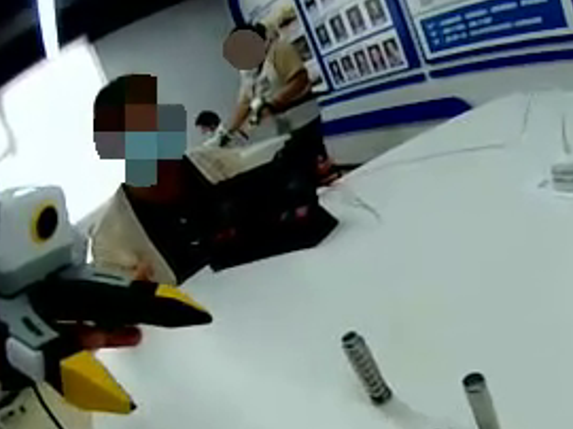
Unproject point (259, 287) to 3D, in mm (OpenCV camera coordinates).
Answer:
(-35, 93, 581)

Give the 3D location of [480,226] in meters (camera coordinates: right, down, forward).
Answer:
(0.209, 0.008, 0.454)

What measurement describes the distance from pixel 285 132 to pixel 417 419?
8.024 feet

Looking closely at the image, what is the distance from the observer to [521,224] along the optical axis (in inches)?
16.54

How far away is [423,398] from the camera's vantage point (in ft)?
0.87

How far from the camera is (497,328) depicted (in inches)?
11.52

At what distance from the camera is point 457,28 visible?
2430 millimetres

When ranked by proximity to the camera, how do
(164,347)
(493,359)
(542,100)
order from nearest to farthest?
(493,359) < (164,347) < (542,100)

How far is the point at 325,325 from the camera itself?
0.41 metres

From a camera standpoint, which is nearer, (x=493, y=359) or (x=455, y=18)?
(x=493, y=359)

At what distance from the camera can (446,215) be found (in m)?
0.52

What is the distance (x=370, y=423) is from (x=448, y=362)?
72 mm

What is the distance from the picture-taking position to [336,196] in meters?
0.81

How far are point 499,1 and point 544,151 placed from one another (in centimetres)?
199.1

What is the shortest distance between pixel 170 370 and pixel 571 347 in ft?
1.41

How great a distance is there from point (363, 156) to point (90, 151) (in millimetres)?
2677

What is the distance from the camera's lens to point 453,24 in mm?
2442

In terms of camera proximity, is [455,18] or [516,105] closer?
[516,105]

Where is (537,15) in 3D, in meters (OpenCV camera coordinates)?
(1.176, -1.133, 1.929)

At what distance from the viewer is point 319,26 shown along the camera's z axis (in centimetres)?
353.6

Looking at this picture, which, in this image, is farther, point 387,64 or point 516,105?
point 387,64

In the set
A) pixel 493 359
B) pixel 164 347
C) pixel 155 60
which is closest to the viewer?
pixel 493 359

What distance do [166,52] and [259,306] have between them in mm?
4561
